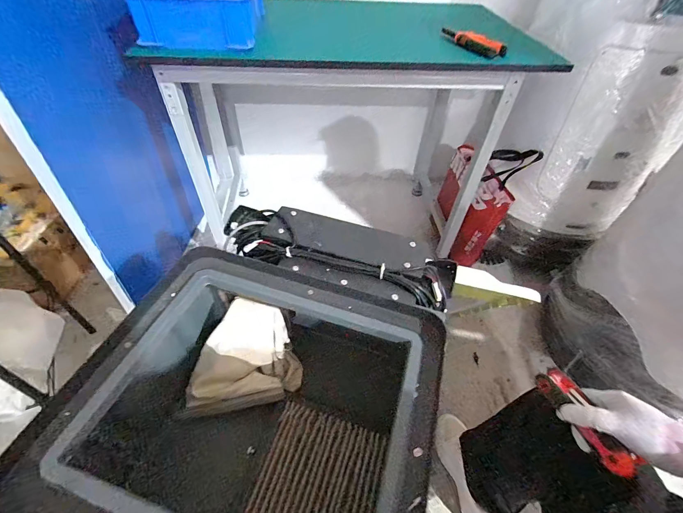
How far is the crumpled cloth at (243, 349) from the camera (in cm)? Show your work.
Opposite edges: (191, 374), (303, 374)
Physical size across the view ≈ 18.6 cm
Size in the image = 303 - 191 = 112 px
Focal length ≈ 330 px
Distance = focal length × physical size / size in the image = 330 × 18.6 / 112 = 54.8 cm
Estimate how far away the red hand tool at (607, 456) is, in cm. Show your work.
Opposite edges: (544, 373), (635, 475)
Physical size across the view ≈ 17.0 cm
Size in the image = √((635 - 544)² + (475 - 373)²) = 137 px
Distance = focal length × physical size / size in the image = 330 × 17.0 / 137 = 40.9 cm
